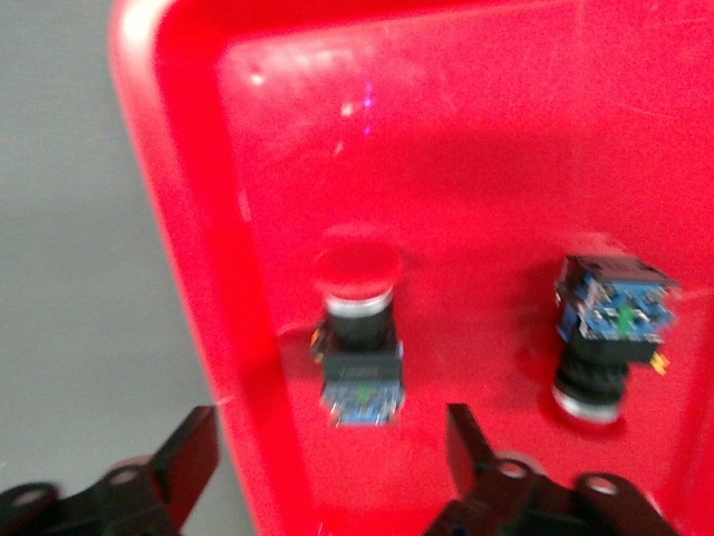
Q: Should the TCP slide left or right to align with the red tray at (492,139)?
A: Right
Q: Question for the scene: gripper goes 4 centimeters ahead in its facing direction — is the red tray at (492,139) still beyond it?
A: No
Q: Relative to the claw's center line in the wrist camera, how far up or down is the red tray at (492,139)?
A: 11.5 centimeters up
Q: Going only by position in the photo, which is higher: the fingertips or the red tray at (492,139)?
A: The red tray at (492,139)
